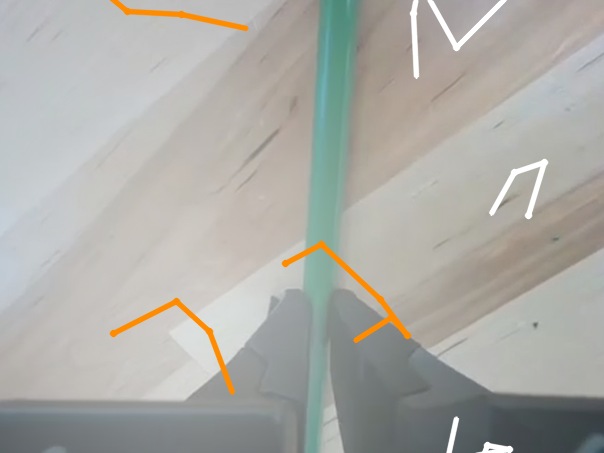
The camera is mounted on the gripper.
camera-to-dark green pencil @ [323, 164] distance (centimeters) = 8.9
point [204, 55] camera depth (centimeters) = 8.3
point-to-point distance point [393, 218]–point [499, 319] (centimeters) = 3.7
